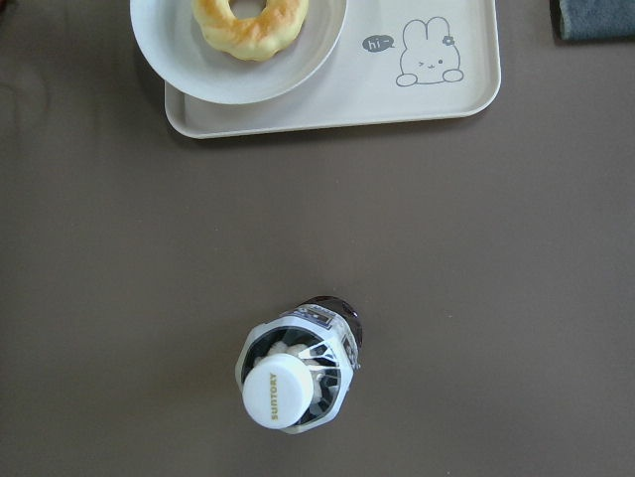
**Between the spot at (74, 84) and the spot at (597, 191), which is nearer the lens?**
spot at (597, 191)

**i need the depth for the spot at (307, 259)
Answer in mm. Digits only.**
417

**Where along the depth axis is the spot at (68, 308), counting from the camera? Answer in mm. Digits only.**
443

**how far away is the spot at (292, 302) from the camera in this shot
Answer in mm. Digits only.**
416

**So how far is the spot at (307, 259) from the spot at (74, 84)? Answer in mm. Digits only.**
296

